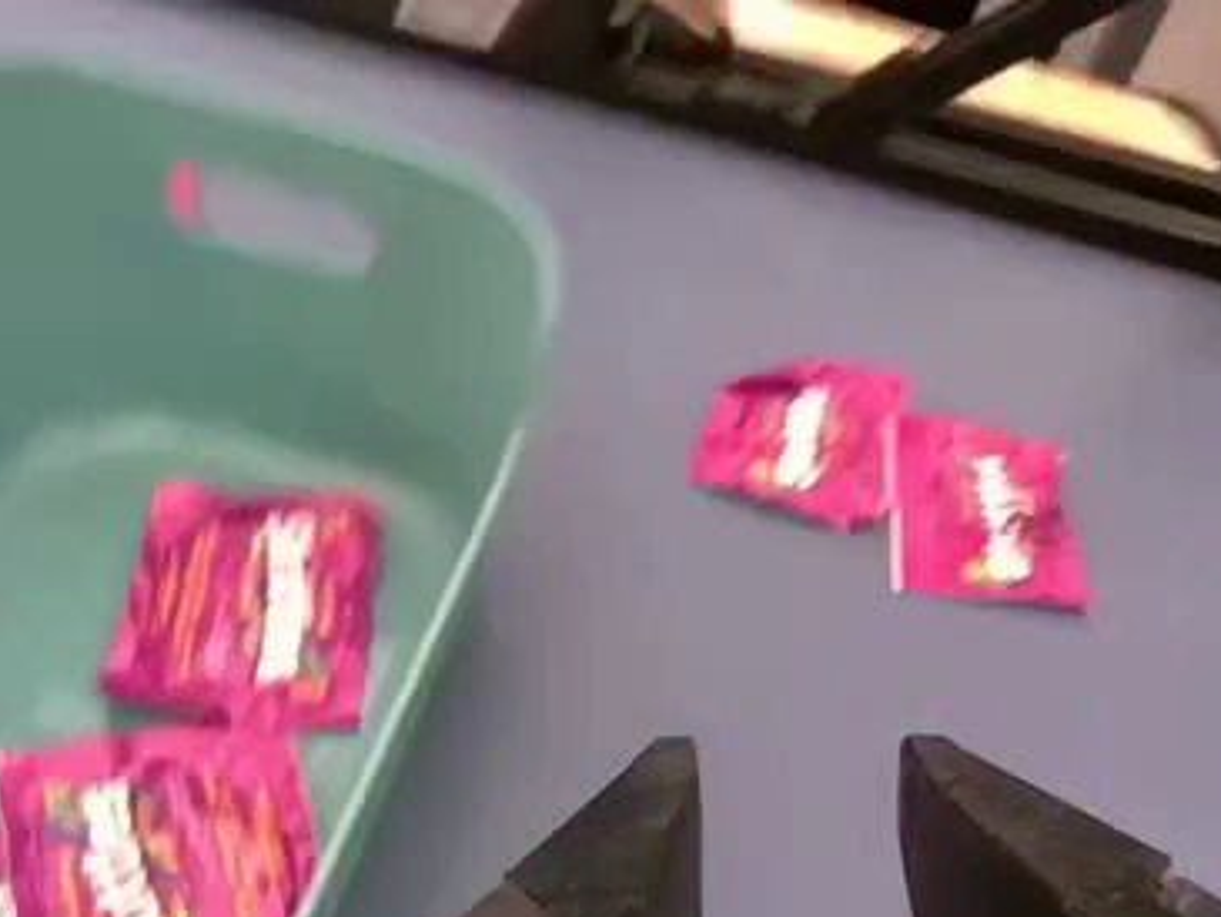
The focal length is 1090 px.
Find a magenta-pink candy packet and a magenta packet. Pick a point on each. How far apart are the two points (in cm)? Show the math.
Magenta-pink candy packet: pixel (794, 436), depth ≈ 42.0 cm
Magenta packet: pixel (242, 634), depth ≈ 32.1 cm
Offset in the image plane ≈ 18.8 cm
Depth offset = 42.0 − 32.1 = 9.9 cm
Total distance = √(offset in the image plane² + depth offset²) = √(18.8² + 9.9²) = 21.2 cm
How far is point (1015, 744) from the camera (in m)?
0.359
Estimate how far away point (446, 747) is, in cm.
32.4
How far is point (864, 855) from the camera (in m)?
0.328
